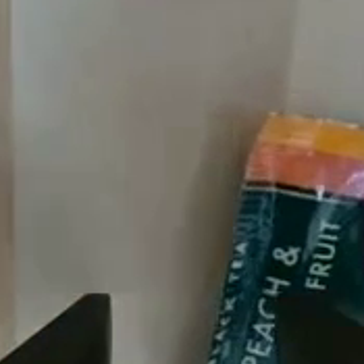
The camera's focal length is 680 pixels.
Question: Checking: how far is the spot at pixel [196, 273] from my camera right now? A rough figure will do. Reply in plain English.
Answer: The camera sees the spot at pixel [196, 273] at a depth of 11 cm.

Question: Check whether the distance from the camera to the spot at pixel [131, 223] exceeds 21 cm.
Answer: No

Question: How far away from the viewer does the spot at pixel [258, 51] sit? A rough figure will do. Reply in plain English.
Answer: The range from the camera to the spot at pixel [258, 51] is 11 cm.

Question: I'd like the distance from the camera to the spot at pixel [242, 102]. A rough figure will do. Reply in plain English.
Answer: The photo places the spot at pixel [242, 102] at a depth of 11 cm.

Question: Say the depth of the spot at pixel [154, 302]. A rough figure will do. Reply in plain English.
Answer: In this image, the depth of the spot at pixel [154, 302] is roughly 11 cm.

